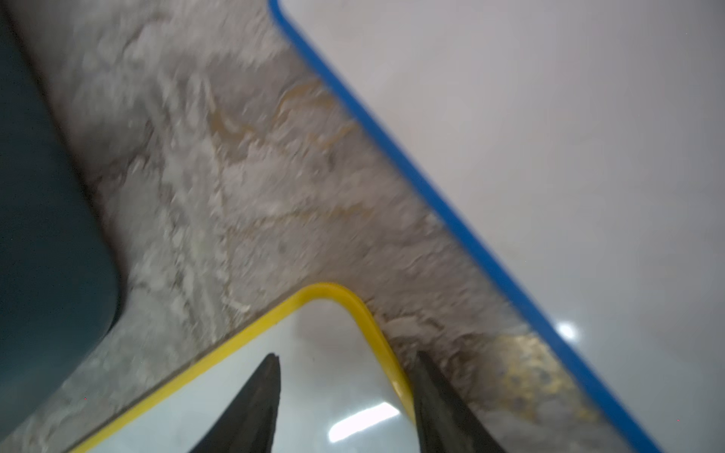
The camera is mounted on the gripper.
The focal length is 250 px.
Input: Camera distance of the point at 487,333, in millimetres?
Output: 88 millimetres.
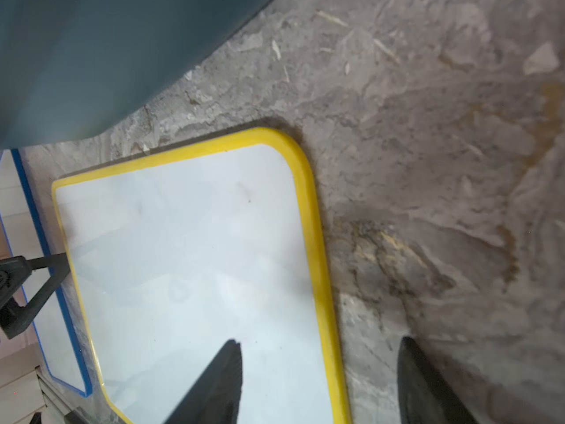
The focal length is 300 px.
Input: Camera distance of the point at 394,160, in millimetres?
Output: 83 millimetres.
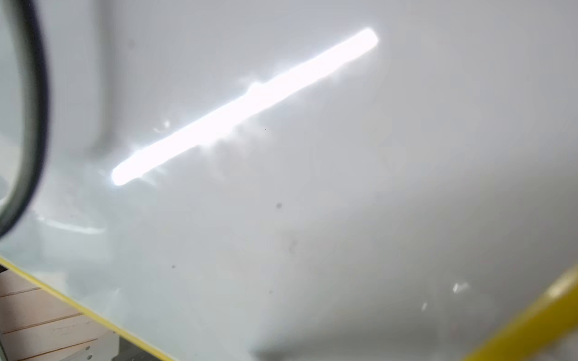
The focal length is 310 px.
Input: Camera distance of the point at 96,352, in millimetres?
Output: 387 millimetres.
